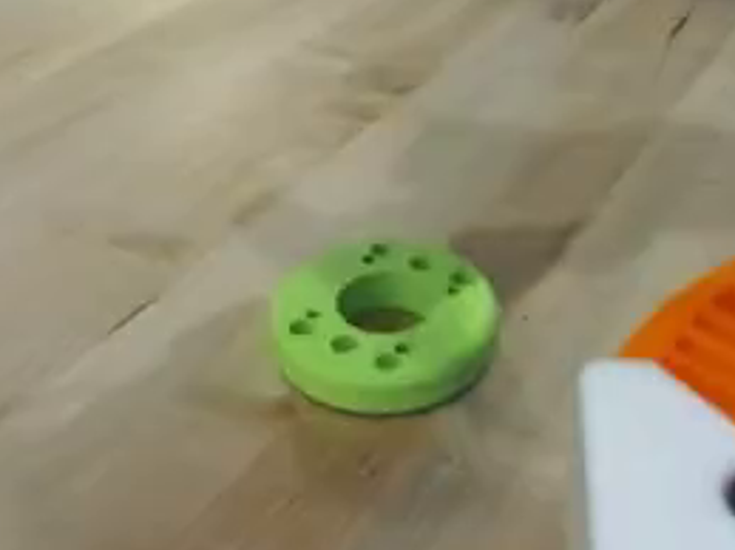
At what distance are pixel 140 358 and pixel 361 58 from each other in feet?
0.89

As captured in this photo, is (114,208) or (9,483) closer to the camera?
(9,483)

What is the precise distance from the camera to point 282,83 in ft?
1.98

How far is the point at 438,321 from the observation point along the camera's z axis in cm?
40.2

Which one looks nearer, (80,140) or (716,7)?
(80,140)

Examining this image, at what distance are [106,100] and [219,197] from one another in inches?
4.71

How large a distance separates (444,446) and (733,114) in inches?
11.75

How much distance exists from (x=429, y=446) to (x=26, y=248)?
0.21 meters

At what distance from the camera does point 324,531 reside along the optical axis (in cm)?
35.4

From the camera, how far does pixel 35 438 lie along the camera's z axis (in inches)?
15.59

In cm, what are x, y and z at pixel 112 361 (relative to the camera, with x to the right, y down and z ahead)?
(-9.7, 3.3, 42.5)

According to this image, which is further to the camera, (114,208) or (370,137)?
(370,137)

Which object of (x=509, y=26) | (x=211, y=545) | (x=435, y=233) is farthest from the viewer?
(x=509, y=26)

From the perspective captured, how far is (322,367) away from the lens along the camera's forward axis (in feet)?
1.27

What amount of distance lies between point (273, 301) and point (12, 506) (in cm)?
11.5

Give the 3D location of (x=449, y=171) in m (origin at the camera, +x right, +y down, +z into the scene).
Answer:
(0.042, -0.053, 0.524)

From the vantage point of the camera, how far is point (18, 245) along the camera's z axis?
48.9 centimetres

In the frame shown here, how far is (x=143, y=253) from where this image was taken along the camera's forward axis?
48.0 cm

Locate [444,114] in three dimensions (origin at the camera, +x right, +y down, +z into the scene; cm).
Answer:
(4.3, -8.9, 57.1)

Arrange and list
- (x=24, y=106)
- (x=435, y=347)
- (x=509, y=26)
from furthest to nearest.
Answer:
1. (x=509, y=26)
2. (x=24, y=106)
3. (x=435, y=347)

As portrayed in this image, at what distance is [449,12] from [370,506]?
0.41 metres

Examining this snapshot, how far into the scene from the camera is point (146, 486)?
37.5 cm

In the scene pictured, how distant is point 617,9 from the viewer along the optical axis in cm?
67.6
